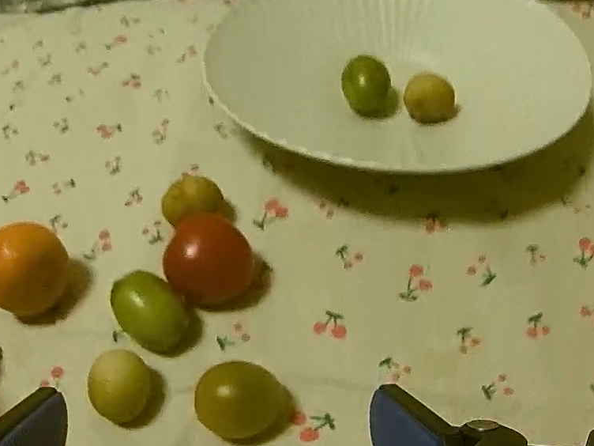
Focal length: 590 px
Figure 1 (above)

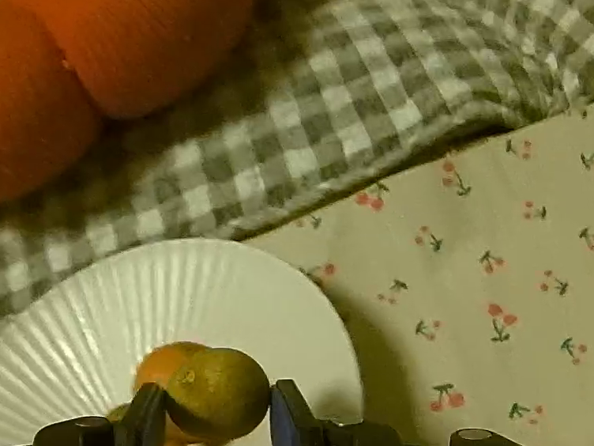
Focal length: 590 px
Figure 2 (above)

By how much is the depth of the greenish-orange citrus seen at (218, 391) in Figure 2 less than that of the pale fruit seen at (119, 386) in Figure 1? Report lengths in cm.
8.3
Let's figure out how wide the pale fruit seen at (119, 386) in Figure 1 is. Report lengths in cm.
2.6
